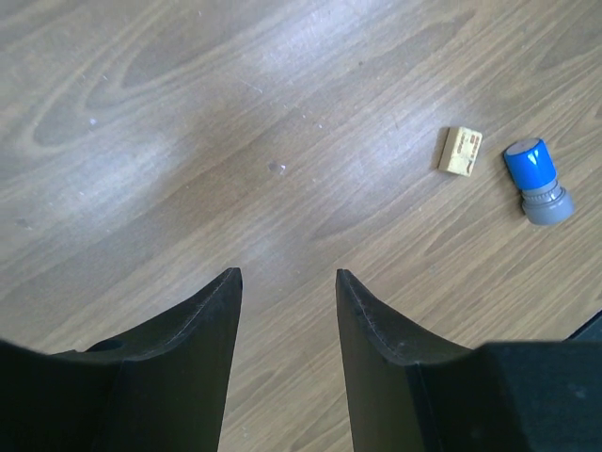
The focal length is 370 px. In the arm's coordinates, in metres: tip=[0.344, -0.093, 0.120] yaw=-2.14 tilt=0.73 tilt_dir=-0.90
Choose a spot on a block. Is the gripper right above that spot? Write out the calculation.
Block: pixel (463, 141)
Going straight down, the gripper lands at: (251, 229)
Offset right in the image ≈ 0.152 m
Offset up in the image ≈ 0.058 m
Image right, in the arm's axes = (cos(yaw), sin(yaw)) = (cos(-2.14), sin(-2.14)) = (-0.539, -0.842)
Image up, in the arm's axes = (-sin(yaw), cos(yaw)) = (0.842, -0.539)
Move = offset right × image right + offset up × image up = 0.152 × (-0.539, -0.842) + 0.058 × (0.842, -0.539) = (-0.033, -0.159) m
Goal = tip + move = (0.344, -0.093) + (-0.033, -0.159) = (0.311, -0.252) m
Length of the move = √((-0.033)² + (-0.159)²) = 0.162 m
Lined up (within 0.02 m)? 0.162 ≥ 0.02, so no
